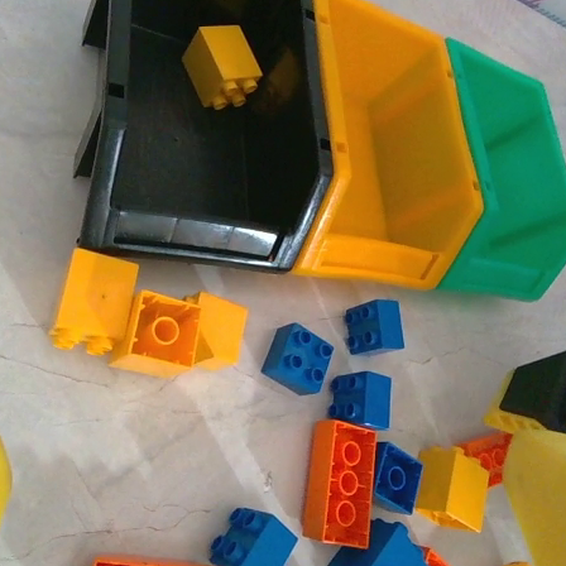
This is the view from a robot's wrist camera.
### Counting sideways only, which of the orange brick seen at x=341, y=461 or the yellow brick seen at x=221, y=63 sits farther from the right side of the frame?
The yellow brick.

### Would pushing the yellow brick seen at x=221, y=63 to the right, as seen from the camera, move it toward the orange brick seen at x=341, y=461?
Yes.

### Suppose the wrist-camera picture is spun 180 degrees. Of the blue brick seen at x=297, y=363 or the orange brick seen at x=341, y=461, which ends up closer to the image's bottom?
The blue brick.

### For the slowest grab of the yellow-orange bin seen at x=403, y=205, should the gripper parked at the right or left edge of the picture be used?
Left.

